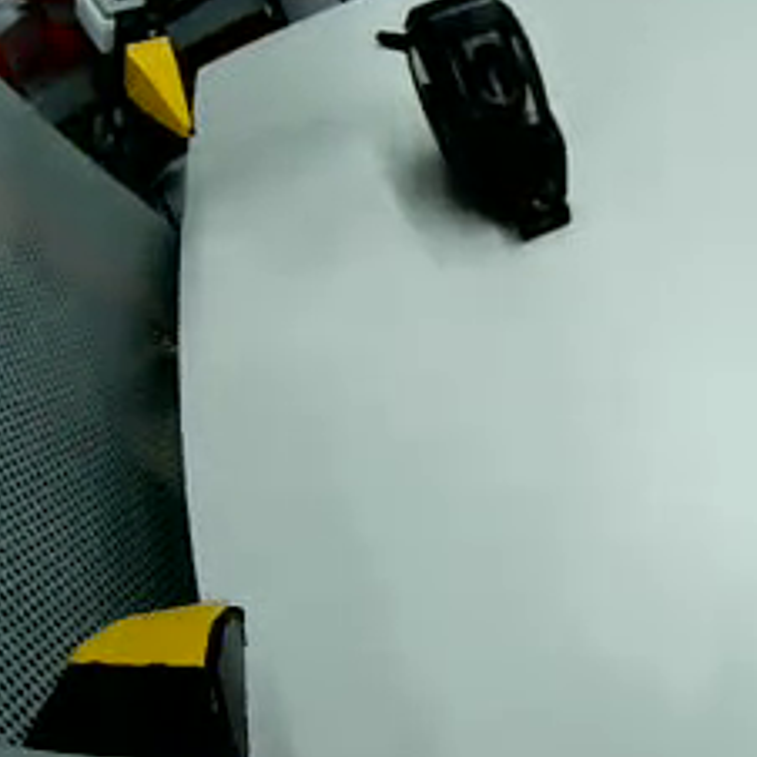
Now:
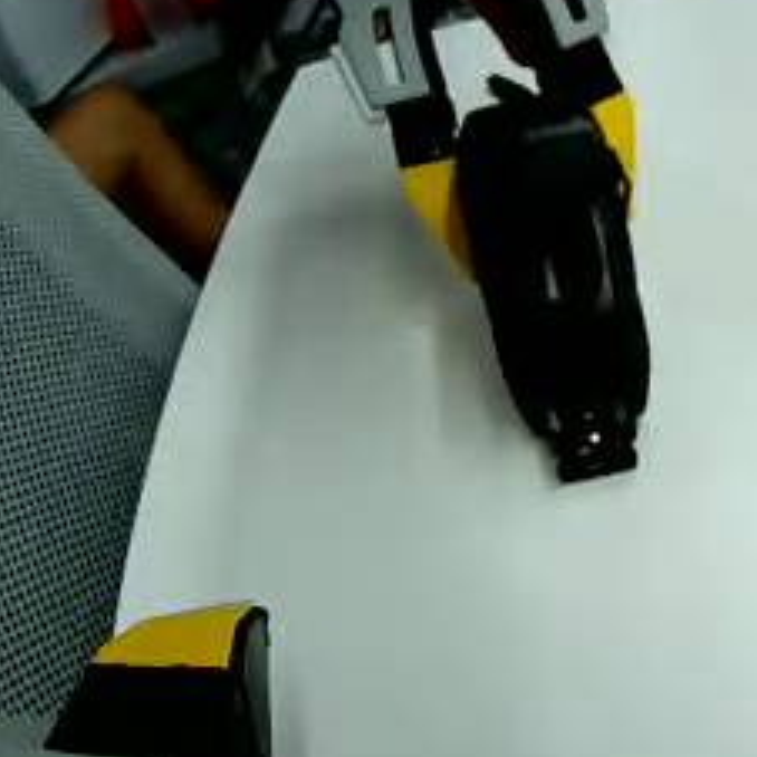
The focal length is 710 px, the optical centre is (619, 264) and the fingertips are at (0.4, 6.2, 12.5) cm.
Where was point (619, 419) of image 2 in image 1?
[558, 192]
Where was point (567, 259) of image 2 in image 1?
[503, 72]
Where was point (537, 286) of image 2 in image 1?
[487, 96]
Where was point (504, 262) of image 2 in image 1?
[462, 95]
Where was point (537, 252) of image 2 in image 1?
[485, 82]
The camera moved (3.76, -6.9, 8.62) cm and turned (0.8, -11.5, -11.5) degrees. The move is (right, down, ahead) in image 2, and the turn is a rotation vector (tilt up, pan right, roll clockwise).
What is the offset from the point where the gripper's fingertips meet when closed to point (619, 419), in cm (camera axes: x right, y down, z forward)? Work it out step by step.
Match in image 1: (558, 192)
Lens distortion: small
With the camera's turn undone = (558, 192) rotated by (-0.8, 11.5, 11.5) degrees = (715, 205)
Parallax in y = 205 - 419 = -214 px
Pixels from centre = 205 - 264 = -59 px
Depth = (focal length × move down - pixels from centre × move ahead) / parallax = (710 × (-6.9) - (-59) × 8.62) / (-214) = (-4899 - (-508.58)) / (-214) = -4390.42 / (-214) = 20.5 cm
Right of the camera = (x - centre x) × depth / focal length = (619 - 619) × 20.5 / 710 = 0.0 cm
Down from the camera = (y - centre y) × depth / focal length = (419 - 264) × 20.5 / 710 = 4.5 cm
From the fingertips = (right, down, depth) - fingertips = (0.0, 4.5, 20.5) - (0.4, 6.2, 12.5) = (-0.4, -1.7, 8.0) cm
Between the fingers? no
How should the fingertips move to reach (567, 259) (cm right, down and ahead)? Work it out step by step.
Match in image 1: (503, 72)
Lens distortion: small
With the camera's turn undone = (503, 72) rotated by (-0.8, 11.5, 11.5) degrees = (685, 79)
Parallax in y = 79 - 259 = -180 px
Pixels from centre = 79 - 264 = -185 px
Depth = (focal length × move down - pixels from centre × move ahead) / parallax = (710 × (-6.9) - (-185) × 8.62) / (-180) = (-4899 - (-1594.7)) / (-180) = -3304.3 / (-180) = 18.4 cm
Right of the camera = (x - centre x) × depth / focal length = (567 - 619) × 18.4 / 710 = -1.3 cm
Down from the camera = (y - centre y) × depth / focal length = (259 - 264) × 18.4 / 710 = -0.1 cm
From the fingertips = (right, down, depth) - fingertips = (-1.3, -0.1, 18.4) - (0.4, 6.2, 12.5) = (-1.7, -6.3, 5.9) cm
Between the fingers? no
